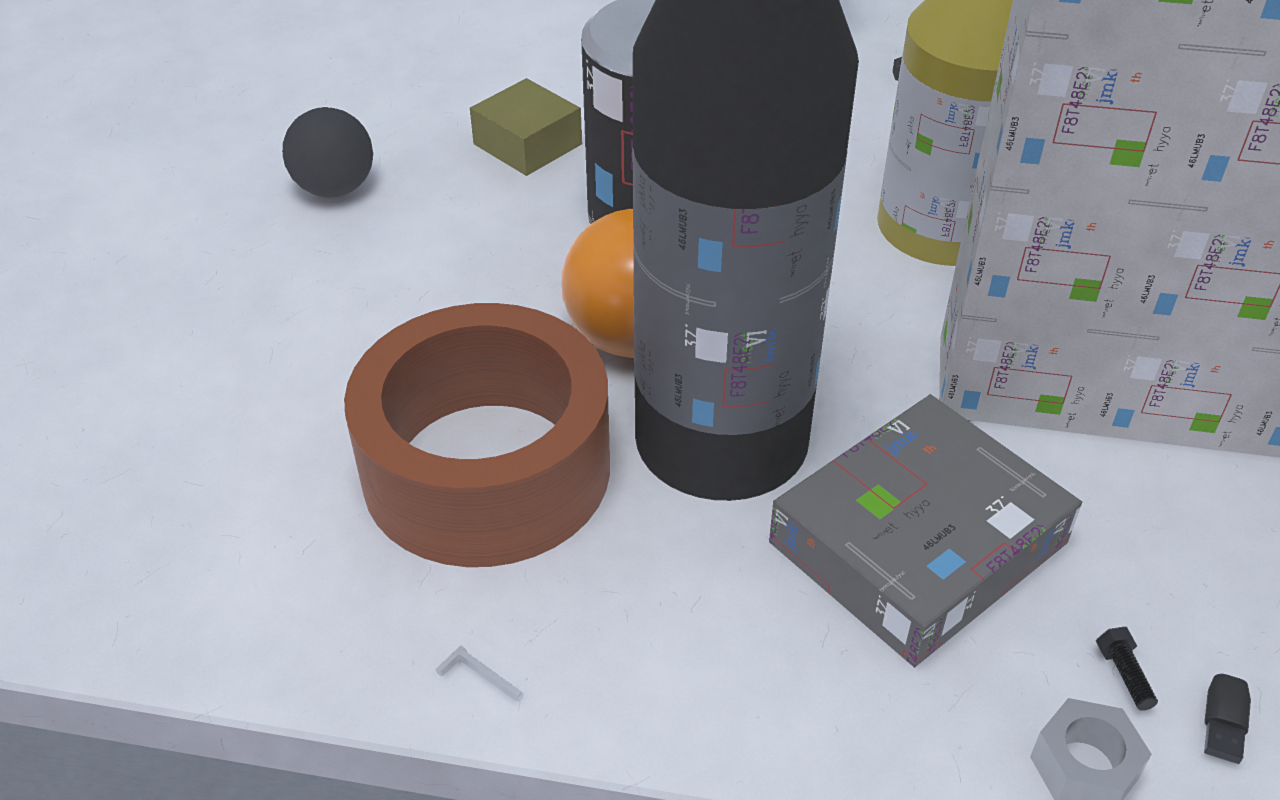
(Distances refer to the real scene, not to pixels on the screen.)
Q1. how far the spot at pixel [1092, 219] from the spot at pixel [1166, 75]
A1. 6.3 centimetres

Q2. how far the hex key at [480, 670] from the USB stick at [1227, 717]
A2. 26.7 centimetres

Q3. how far the nut at [1098, 734] from the bolt at [1127, 665]
A3. 3.3 centimetres

Q4. how far the spot at pixel [816, 311] from the spot at pixel [865, 309]
A4. 14.5 centimetres

Q5. how far the spot at pixel [1171, 430] from the spot at pixel [749, 267]
A5. 22.4 centimetres

Q6. How far is the bolt at [1127, 665] from where the picture was taken?
A6. 47.9 centimetres

Q7. I want to know how far the nut at [1098, 734] is from the camera.
A7. 46.0 centimetres

